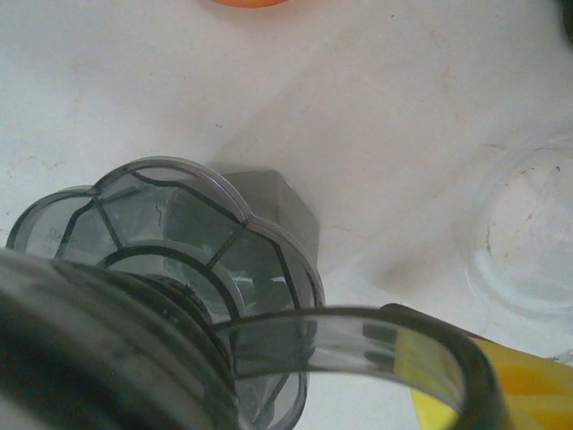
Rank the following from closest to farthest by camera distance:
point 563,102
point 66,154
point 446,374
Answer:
1. point 446,374
2. point 563,102
3. point 66,154

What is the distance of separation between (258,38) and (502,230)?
164 millimetres

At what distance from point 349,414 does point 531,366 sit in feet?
0.557

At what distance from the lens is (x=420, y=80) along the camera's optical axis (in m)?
0.178

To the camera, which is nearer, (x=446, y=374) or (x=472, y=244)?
(x=446, y=374)

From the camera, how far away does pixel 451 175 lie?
18.4 centimetres

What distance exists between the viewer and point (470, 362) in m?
0.069

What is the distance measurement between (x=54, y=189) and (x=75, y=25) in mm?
92

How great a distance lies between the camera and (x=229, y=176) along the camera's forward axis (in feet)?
0.637

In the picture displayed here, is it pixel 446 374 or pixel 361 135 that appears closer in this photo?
pixel 446 374

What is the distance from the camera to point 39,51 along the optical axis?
193 millimetres

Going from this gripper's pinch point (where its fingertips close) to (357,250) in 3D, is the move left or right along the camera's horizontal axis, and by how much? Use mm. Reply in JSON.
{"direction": "right", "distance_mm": 39}

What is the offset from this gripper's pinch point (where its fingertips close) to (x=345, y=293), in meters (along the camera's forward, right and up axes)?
(0.106, 0.033, -0.011)

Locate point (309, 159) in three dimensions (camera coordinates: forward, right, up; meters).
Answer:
(0.189, 0.013, 0.030)

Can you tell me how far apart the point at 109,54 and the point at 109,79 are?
0.013 metres

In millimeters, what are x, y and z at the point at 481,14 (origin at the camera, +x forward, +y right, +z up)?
(171, 96, 98)

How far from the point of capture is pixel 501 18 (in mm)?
170

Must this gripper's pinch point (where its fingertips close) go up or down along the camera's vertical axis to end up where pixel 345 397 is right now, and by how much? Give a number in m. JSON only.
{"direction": "down", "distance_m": 0.076}

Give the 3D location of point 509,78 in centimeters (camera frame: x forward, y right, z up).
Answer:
(17.4, 11.3, 6.8)

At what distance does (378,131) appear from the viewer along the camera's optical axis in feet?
0.604

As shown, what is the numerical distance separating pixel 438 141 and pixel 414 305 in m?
0.091

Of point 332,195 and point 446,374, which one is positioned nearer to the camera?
point 446,374

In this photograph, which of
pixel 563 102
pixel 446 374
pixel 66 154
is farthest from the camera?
pixel 66 154

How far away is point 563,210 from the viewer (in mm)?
182

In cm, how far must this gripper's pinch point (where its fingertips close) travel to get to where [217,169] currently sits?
12.3

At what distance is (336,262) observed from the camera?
0.647 ft

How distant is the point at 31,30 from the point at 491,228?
0.272m
